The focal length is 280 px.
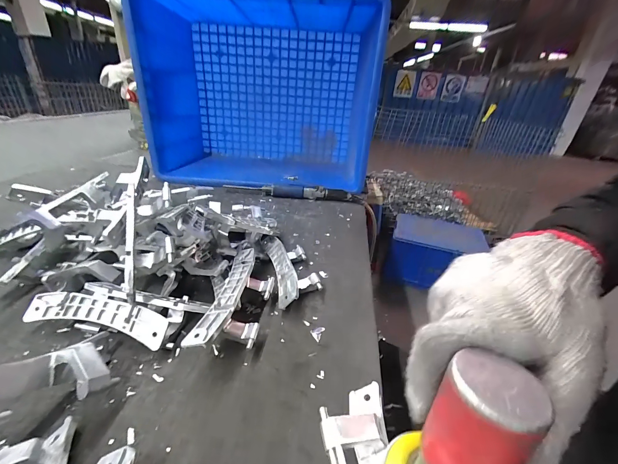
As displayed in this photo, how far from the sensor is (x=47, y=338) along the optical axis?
0.290 m

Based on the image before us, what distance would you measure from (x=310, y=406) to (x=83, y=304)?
257 millimetres

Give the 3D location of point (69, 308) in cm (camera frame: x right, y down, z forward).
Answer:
(-25.2, 8.0, 29.1)

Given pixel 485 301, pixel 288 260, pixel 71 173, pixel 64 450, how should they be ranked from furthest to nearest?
1. pixel 71 173
2. pixel 288 260
3. pixel 64 450
4. pixel 485 301

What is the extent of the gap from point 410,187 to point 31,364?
235.9cm

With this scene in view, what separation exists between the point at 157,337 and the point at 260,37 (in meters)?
0.828

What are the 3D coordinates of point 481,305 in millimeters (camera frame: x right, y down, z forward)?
(100, 43, 161)

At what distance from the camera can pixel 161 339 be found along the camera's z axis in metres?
0.277

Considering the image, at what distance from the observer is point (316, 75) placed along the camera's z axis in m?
0.860

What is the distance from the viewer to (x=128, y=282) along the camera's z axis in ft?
0.897

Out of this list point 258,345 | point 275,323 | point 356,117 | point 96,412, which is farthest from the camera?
point 356,117

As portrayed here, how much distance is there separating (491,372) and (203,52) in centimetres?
99.5

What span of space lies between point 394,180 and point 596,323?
219.7 centimetres

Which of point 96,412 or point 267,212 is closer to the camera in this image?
point 96,412

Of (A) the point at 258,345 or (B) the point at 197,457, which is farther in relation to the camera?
(A) the point at 258,345

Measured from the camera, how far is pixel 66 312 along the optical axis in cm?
29.0

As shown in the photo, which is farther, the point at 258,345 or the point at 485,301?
the point at 258,345

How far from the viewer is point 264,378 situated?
270 mm

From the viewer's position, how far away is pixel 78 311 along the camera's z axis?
11.41 inches

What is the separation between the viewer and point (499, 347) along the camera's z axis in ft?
0.482

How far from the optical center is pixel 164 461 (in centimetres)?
20.7

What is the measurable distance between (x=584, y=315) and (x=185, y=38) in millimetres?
983

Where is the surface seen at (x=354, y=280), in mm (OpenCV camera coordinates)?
(69, 74, 420)
